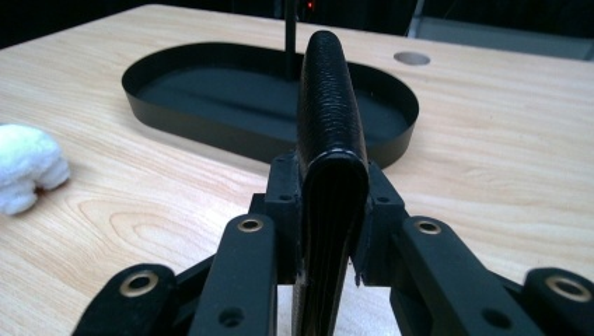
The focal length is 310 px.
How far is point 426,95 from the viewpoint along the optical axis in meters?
0.341

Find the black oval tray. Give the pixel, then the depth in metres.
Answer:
(210, 132), 0.253 metres

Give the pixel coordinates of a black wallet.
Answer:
[327, 119]

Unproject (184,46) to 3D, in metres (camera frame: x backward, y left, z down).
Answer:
(-0.369, 0.137, -0.147)

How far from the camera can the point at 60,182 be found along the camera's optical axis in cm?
22.2

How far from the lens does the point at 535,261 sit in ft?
0.598

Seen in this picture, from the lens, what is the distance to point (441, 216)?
208 mm

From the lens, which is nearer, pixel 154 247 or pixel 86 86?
pixel 154 247

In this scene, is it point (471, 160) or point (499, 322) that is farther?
point (471, 160)

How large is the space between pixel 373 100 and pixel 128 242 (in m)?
0.260

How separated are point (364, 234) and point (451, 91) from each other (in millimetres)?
331

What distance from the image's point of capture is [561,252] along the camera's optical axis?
0.614ft

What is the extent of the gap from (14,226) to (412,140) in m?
0.308

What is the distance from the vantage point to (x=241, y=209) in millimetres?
212

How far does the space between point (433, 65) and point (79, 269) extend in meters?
0.435

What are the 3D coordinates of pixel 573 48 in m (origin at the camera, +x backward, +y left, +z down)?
(-1.331, -1.217, -0.525)

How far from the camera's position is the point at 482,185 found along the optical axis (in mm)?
232

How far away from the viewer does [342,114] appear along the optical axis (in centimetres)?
8.1
